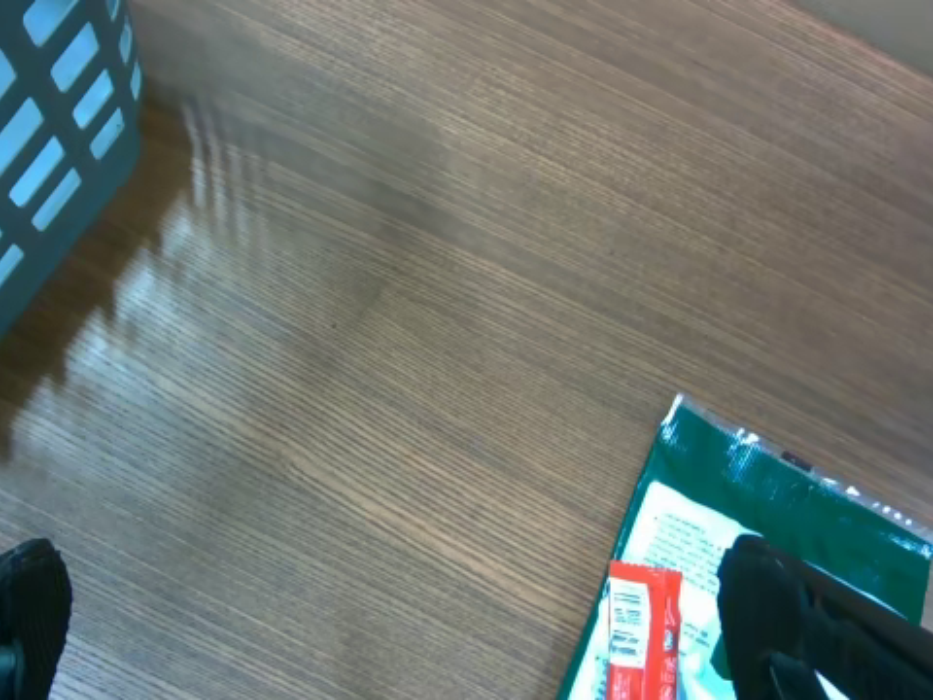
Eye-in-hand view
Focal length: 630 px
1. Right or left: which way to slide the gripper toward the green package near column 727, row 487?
It's right for the green package near column 727, row 487.
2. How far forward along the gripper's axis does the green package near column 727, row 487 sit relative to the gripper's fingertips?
16.5 centimeters ahead.
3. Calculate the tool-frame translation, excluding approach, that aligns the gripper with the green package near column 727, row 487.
Move the gripper 15.5 centimeters to the right and 11.3 centimeters down.
